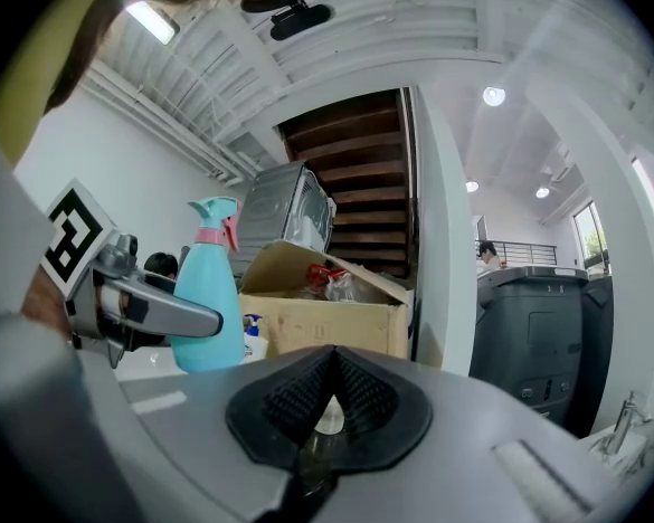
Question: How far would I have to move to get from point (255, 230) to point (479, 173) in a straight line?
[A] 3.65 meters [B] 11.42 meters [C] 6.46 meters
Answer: [C] 6.46 meters

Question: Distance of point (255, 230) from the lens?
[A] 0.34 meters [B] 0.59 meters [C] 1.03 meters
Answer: [C] 1.03 meters

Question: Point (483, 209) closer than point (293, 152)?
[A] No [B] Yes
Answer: [A] No

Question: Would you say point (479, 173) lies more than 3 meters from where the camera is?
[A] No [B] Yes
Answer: [B] Yes

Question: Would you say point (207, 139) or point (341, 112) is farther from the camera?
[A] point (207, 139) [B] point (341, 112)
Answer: [A] point (207, 139)

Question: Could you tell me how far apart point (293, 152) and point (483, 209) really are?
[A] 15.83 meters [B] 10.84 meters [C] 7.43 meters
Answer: [C] 7.43 meters

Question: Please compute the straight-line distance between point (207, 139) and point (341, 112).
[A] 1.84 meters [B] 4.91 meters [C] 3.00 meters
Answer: [A] 1.84 meters

